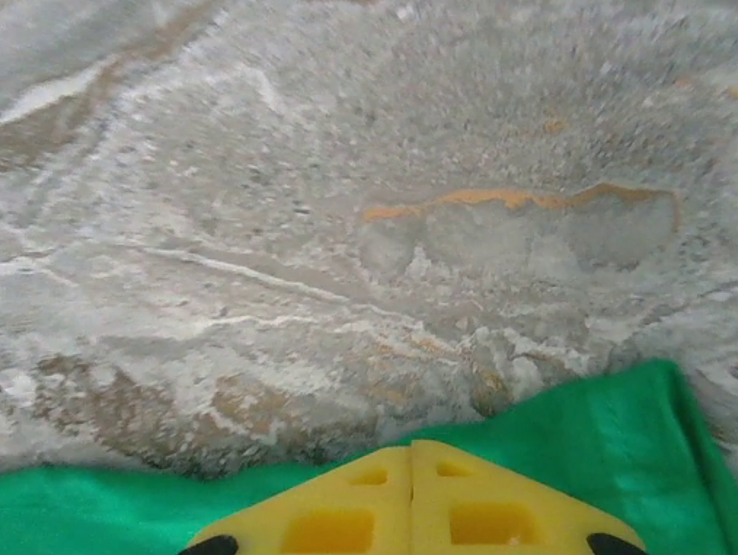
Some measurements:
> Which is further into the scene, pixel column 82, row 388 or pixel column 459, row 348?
pixel column 82, row 388
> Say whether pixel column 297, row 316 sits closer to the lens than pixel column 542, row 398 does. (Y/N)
N
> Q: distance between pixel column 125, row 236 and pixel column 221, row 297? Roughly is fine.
approximately 0.04 meters
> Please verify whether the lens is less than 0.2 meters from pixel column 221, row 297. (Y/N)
Y
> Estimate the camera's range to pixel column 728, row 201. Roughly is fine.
approximately 0.10 meters
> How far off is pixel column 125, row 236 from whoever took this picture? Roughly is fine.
approximately 0.17 meters
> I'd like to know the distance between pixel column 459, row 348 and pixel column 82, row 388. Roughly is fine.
approximately 0.12 meters
